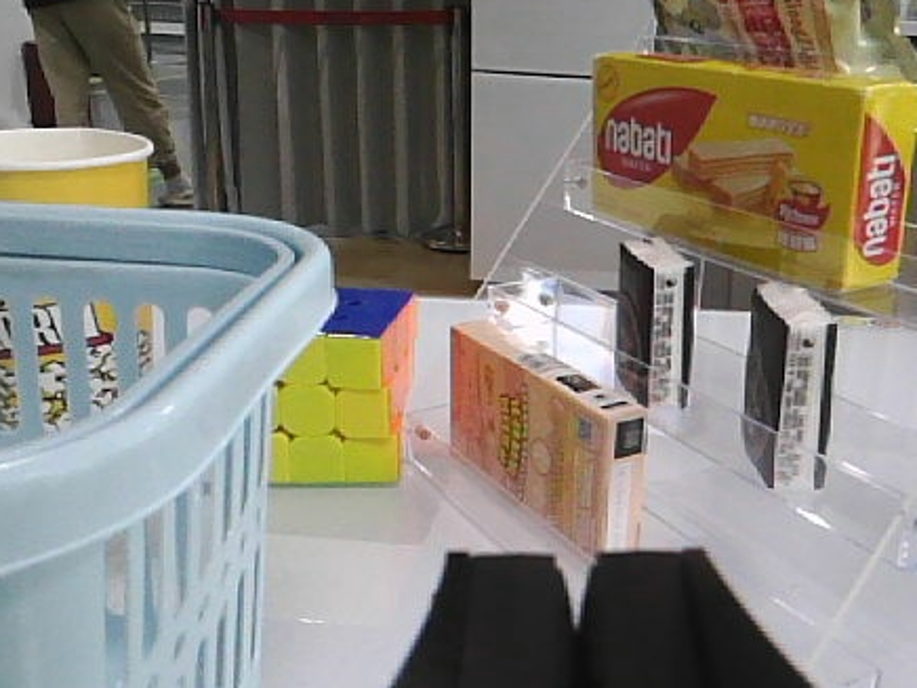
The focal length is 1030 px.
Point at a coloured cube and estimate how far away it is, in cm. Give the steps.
Pixel: (341, 398)
Edge pixels: (336, 483), (352, 288)
Size in the image = sqrt((352 - 336)^2 + (483 - 288)^2) = 196 px
Physical size ≈ 11.5 cm
Depth = focal length * physical size / size in the image = 1030 * 11.5 / 196 = 60.4 cm
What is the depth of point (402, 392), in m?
0.600
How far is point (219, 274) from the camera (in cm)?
37.4
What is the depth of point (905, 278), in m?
0.479
